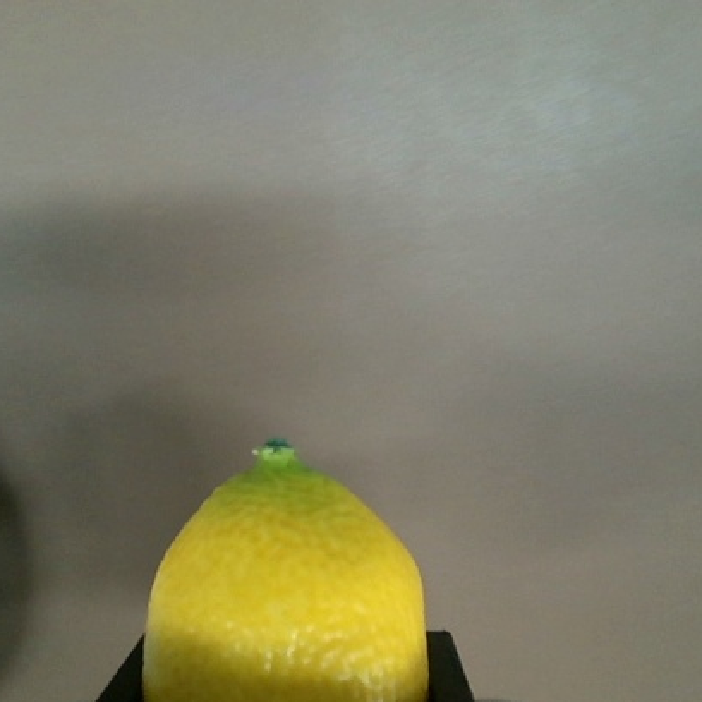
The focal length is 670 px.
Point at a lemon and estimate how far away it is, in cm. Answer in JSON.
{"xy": [285, 677], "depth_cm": 11.2}
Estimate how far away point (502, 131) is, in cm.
22.8
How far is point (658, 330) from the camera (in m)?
0.254
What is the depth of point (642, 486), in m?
0.275
